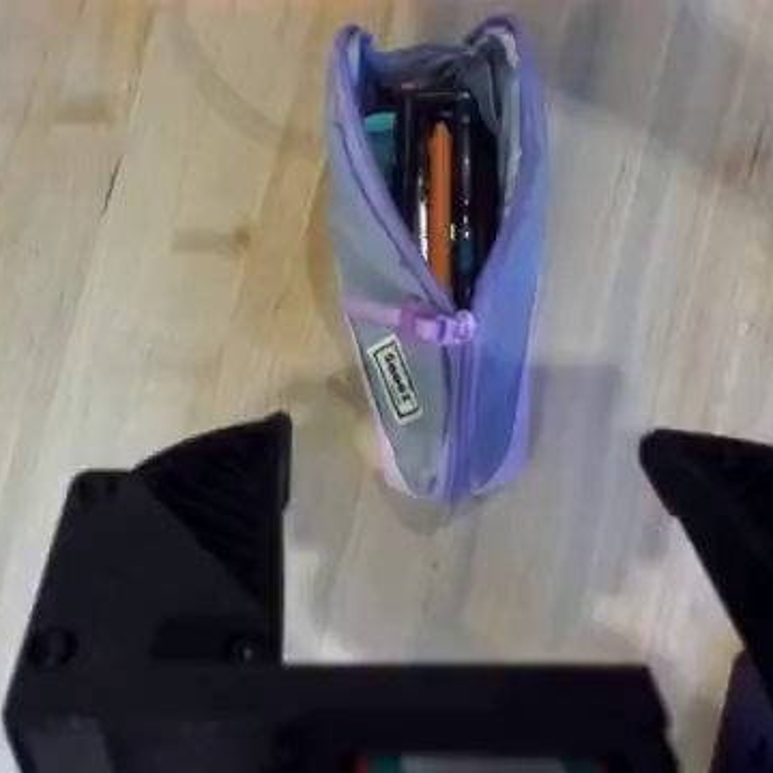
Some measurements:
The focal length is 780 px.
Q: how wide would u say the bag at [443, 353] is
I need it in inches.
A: Just about 3.6 inches.
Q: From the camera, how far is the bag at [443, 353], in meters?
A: Looks like 0.329 meters.
